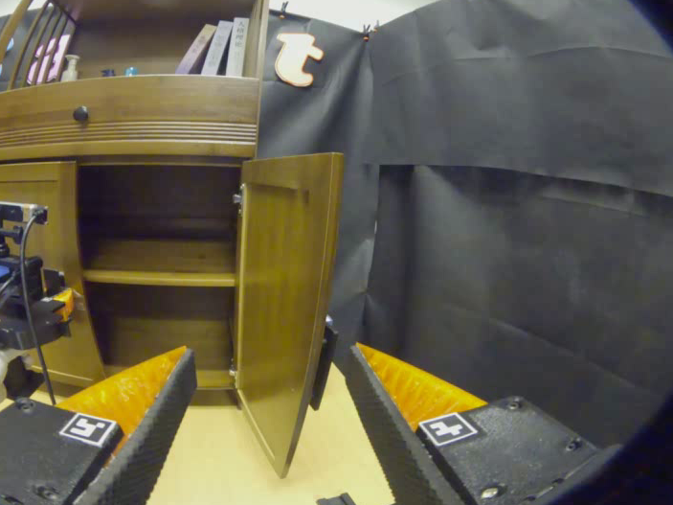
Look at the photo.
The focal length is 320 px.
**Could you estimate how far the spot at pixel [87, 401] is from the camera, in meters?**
0.072 m

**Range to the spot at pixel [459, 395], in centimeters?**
10.2 cm

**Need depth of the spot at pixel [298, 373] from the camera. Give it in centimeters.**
28.8 cm

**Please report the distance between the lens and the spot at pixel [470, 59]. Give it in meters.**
0.695 m

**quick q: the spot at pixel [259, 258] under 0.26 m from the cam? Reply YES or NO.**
NO

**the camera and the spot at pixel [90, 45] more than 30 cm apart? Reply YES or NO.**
YES

